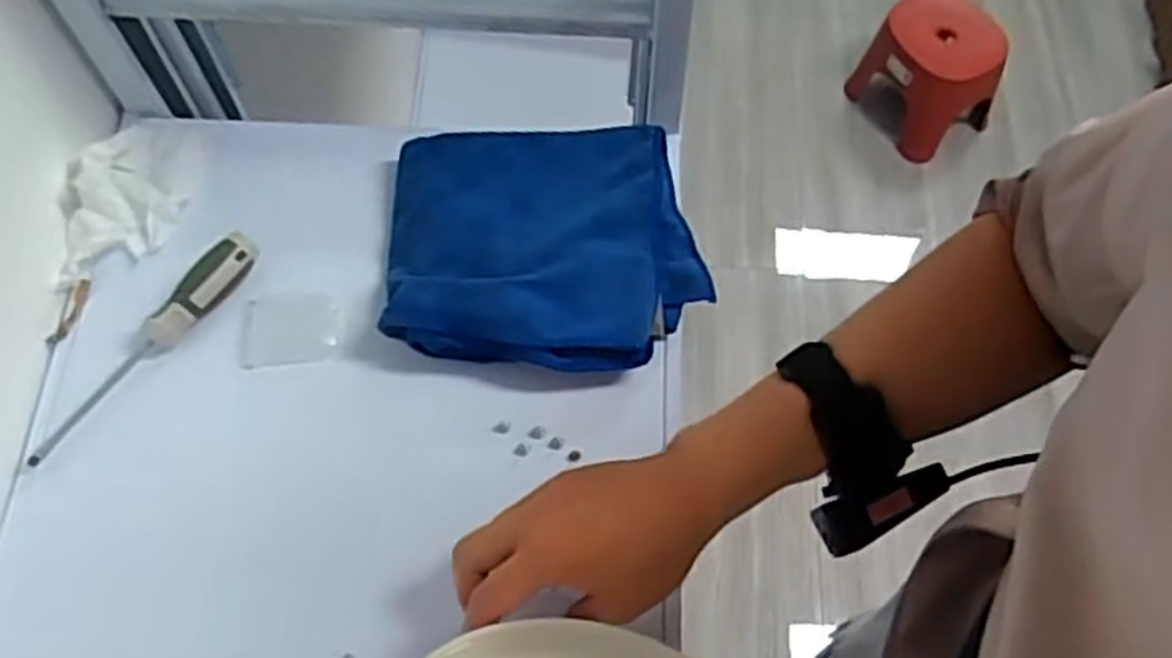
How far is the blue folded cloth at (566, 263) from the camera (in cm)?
62.0
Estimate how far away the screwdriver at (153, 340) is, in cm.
58.7
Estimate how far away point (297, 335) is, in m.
0.61
